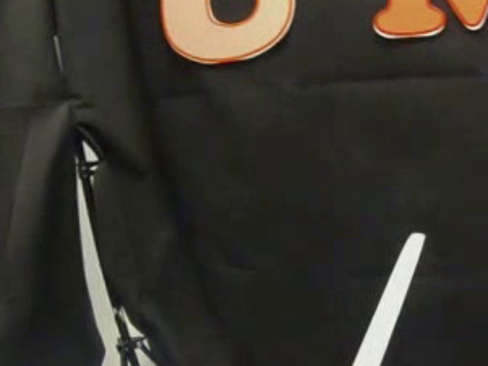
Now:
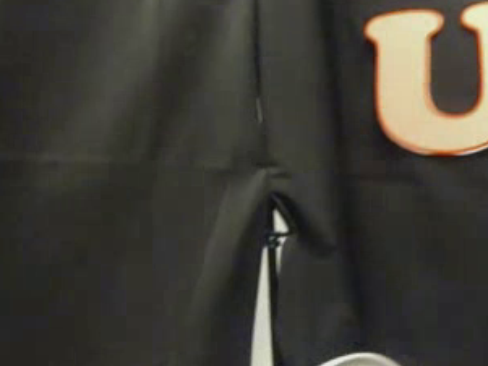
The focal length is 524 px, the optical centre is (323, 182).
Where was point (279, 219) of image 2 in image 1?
[88, 148]
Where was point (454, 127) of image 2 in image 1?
[235, 34]
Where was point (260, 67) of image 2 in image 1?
[53, 5]
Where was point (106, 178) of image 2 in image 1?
out of view
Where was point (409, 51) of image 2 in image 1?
out of view
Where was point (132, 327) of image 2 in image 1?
out of view
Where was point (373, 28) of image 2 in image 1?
out of view
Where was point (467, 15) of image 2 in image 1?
out of view
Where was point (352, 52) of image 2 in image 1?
out of view
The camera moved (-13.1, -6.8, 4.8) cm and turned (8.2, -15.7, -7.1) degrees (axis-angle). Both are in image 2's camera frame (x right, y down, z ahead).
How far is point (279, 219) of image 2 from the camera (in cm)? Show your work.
In image 1: (88, 148)
Lens distortion: too large to triangulate
Depth by eye: about 136.3 cm
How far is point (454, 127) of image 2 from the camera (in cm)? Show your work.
In image 1: (235, 34)
Lens distortion: too large to triangulate
Depth by eye: about 106.6 cm
